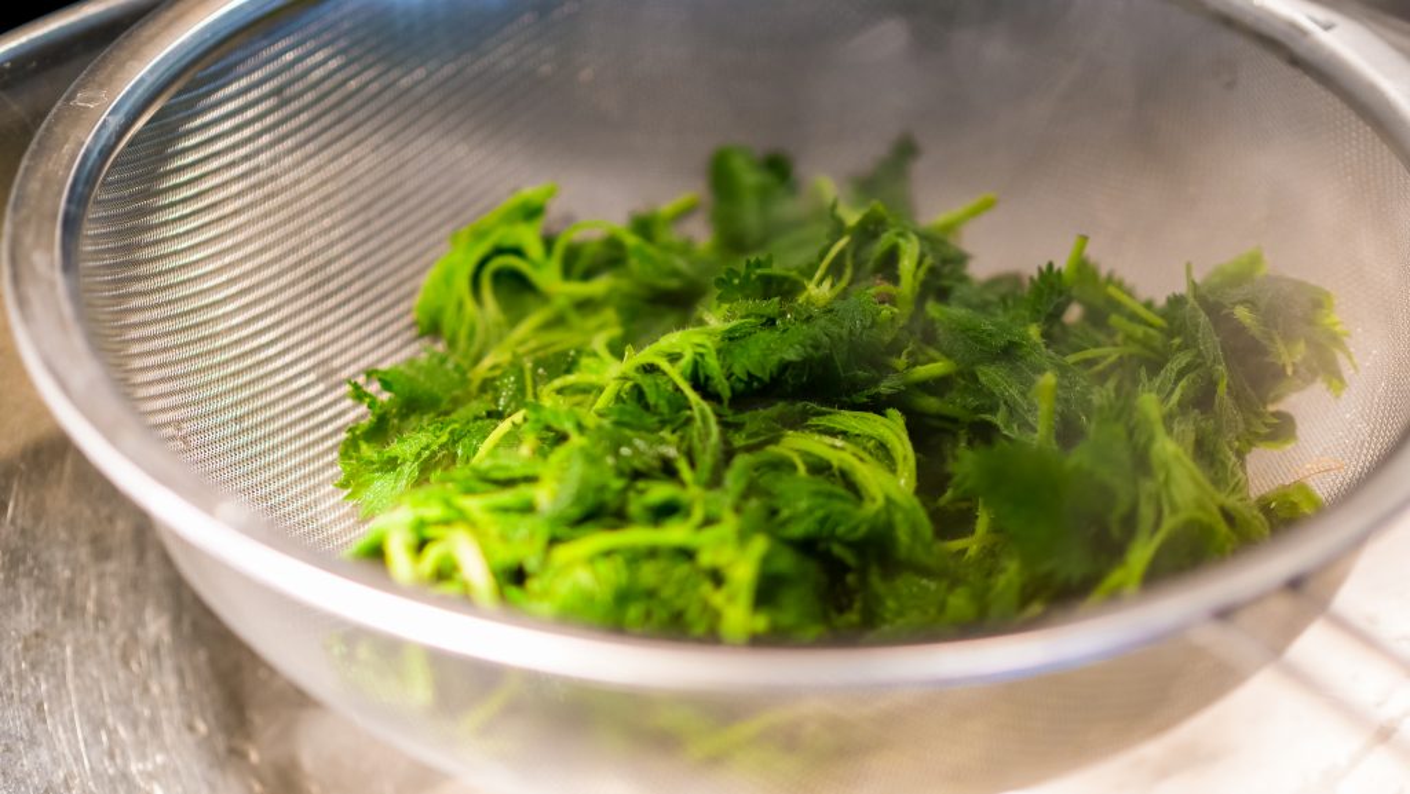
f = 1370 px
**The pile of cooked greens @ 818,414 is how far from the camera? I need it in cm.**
Around 21.9 cm.

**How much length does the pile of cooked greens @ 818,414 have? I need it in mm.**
That's around 155 mm.

